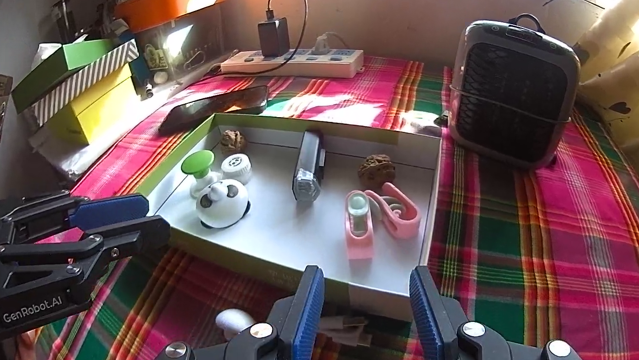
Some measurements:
**To get to the white cap at 237,167, must the walnut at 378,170 move right or left in the picture?**
left

**Check this for me: is the walnut narrower than 6.9 cm?**
Yes.

**To get to the white cap at 237,167, must the pink clip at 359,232 move right or left in the picture?**
left

**Toward the white cap at 237,167 in the image: is the pink clip moved up or down?**
up

**Vertically in the image, from the pink clip to the walnut: up or down?**
up

